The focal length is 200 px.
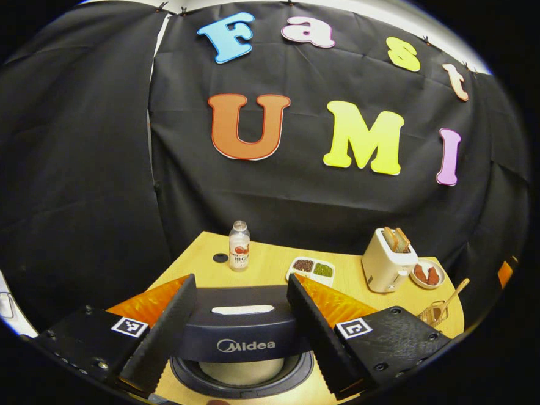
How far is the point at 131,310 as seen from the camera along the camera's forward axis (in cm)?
7.5

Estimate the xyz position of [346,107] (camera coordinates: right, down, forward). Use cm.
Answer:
(29.7, -39.3, 60.9)

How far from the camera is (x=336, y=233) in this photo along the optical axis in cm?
76.1

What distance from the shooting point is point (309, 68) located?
56.3 centimetres

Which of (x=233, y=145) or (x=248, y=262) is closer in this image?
(x=248, y=262)

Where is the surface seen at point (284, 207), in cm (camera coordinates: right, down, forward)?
(5.8, 2.2, 75.2)

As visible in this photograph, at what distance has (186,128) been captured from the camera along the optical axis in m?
0.670

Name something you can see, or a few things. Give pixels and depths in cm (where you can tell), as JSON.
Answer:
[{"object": "white label", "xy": [239, 247], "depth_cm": 50.0}, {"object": "pale inner pot", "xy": [242, 370]}]

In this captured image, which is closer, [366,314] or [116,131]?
[366,314]

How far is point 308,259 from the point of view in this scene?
624mm

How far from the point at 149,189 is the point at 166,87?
507 millimetres

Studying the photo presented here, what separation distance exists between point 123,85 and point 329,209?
982 mm

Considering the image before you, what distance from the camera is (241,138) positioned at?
0.706 m

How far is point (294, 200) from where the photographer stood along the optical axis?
2.420ft

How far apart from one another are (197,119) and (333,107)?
1.740 ft

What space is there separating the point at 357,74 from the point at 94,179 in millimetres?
1077

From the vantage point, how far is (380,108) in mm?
582
